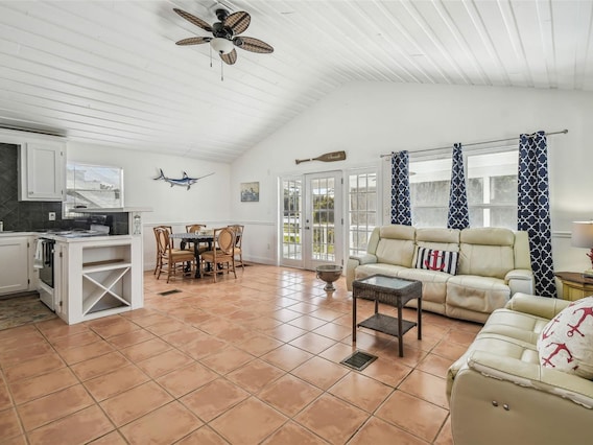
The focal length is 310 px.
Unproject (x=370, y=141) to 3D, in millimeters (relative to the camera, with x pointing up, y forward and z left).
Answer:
(1386, 5359, -1263)

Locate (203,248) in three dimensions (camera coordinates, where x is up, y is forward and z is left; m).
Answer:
(-0.49, 6.03, 1.79)

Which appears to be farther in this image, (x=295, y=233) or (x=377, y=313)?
(x=295, y=233)

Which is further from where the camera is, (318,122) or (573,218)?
(318,122)

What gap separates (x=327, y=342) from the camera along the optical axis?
2918mm

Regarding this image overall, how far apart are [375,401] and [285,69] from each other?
4.57m

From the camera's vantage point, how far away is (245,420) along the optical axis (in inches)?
72.7

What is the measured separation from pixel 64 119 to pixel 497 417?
6077 mm

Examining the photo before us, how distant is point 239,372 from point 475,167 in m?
4.06

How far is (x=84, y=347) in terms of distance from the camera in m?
2.85

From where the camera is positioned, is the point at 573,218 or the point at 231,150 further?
the point at 231,150

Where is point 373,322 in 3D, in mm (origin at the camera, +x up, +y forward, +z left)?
(-972, 3047, -748)

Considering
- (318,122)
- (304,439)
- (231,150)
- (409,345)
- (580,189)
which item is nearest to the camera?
(304,439)

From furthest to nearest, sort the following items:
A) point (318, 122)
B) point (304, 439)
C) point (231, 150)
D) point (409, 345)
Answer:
point (231, 150)
point (318, 122)
point (409, 345)
point (304, 439)

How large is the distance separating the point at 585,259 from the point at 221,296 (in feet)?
15.0

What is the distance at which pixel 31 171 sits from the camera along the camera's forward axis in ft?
15.6

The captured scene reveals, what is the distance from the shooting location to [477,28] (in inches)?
105

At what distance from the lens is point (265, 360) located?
2568mm

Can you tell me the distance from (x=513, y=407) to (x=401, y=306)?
4.18 feet

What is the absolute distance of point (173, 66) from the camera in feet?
14.0

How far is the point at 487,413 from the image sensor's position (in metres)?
1.41

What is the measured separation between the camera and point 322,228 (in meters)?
6.16

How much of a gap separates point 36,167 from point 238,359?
4557 millimetres
